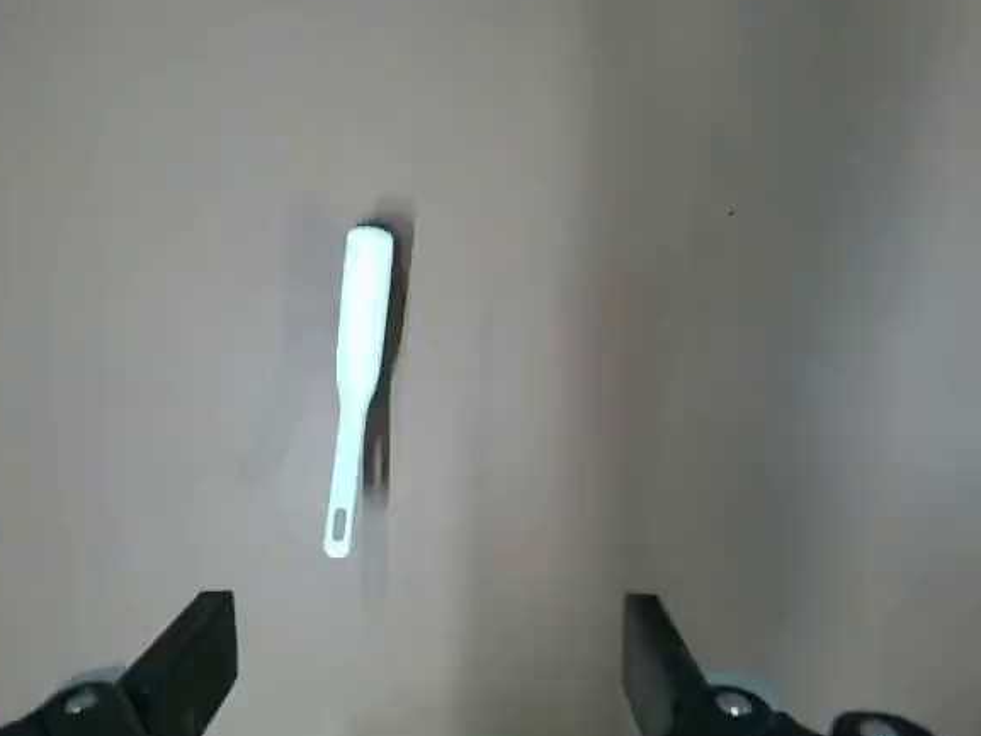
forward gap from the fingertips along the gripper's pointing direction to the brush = 16.3 in
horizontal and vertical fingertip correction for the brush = 3.8 in left / 0.5 in up
